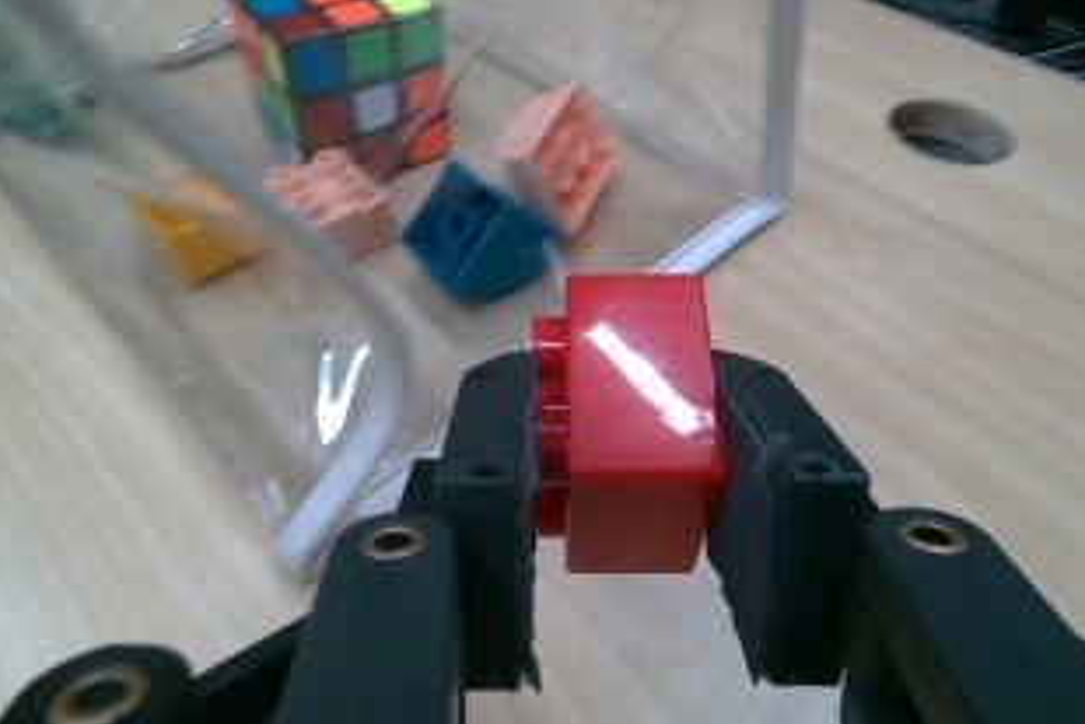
Where along the depth axis is the blue block at (477, 239), counting from the camera (centimetres)? Roughly is fine. Don't use digits. twenty-three centimetres
In the real world, how wide is the blue block at (477, 239) (centimetres)? Roughly is fine. Don't use digits. four centimetres
